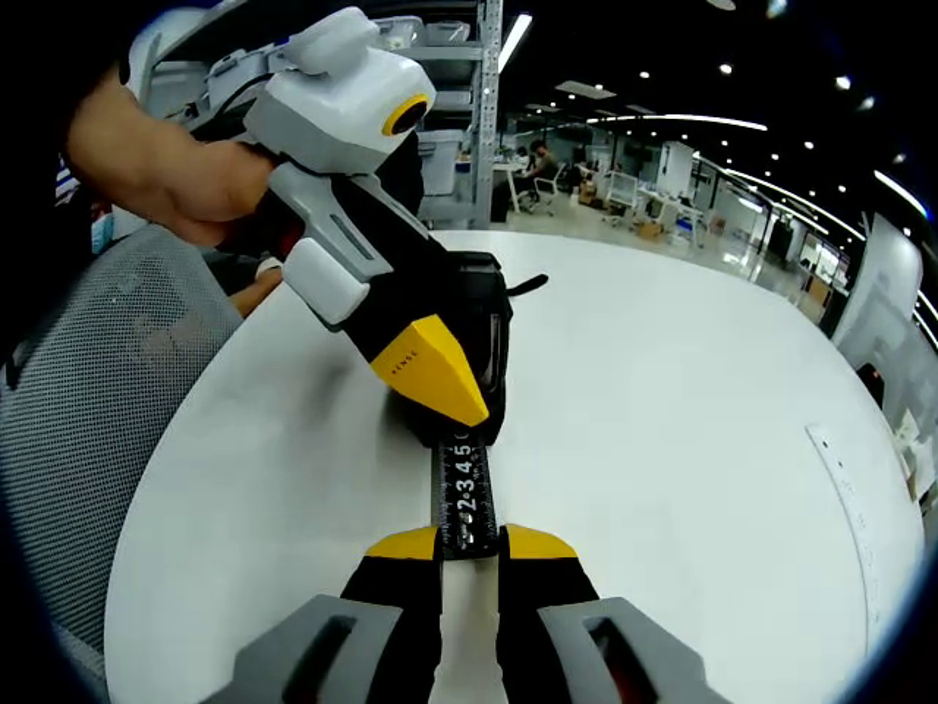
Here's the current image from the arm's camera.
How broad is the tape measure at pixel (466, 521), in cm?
That'd be about 2.1 centimetres.

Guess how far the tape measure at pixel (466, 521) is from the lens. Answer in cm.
The tape measure at pixel (466, 521) sits about 11.2 centimetres away.

